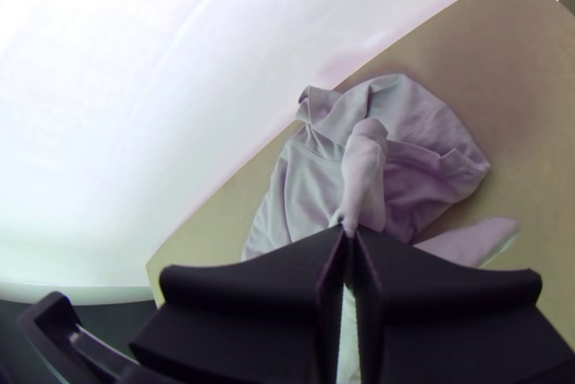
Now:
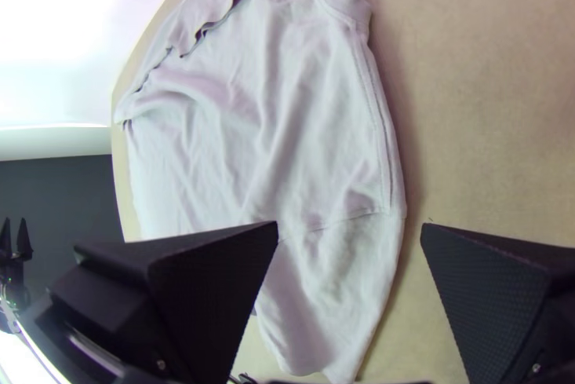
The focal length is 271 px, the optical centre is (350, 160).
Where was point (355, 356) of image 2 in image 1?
out of view
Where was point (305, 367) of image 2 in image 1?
out of view
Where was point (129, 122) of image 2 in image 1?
hidden
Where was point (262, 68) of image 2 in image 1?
hidden
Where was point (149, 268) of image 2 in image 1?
on the gripper
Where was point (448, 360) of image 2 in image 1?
out of view
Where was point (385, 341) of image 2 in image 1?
out of view
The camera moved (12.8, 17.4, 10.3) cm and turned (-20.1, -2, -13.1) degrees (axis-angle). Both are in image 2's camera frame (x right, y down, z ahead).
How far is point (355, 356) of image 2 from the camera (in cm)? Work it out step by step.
Same point in image 1: out of view, so can't triangulate
Depth ≈ 20.1 cm
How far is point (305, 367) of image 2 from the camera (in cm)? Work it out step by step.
Same point in image 1: out of view, so can't triangulate
Depth ≈ 22.9 cm
